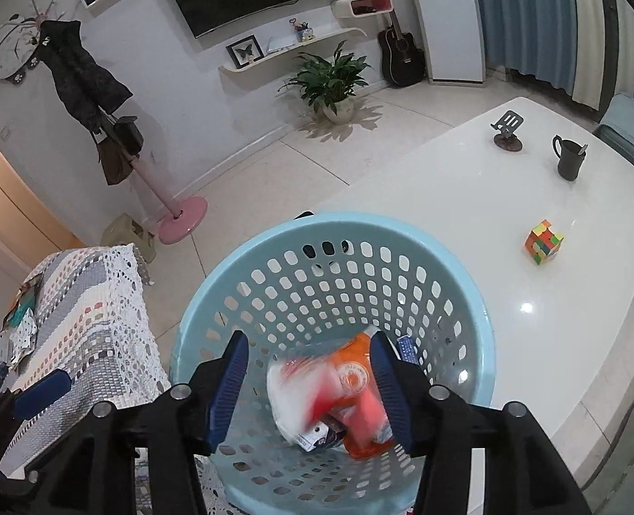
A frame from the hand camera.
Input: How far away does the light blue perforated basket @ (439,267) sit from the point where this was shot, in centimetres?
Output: Around 21.0 centimetres.
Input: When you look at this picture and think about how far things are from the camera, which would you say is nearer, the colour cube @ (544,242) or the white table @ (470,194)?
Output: The colour cube, it seems.
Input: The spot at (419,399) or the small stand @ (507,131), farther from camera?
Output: The small stand @ (507,131) is the farther one.
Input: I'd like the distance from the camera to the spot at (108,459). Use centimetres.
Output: That's 4.0 centimetres.
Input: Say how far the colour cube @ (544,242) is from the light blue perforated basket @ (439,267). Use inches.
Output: Best guess: 14.3 inches.
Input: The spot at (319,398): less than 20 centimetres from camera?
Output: no
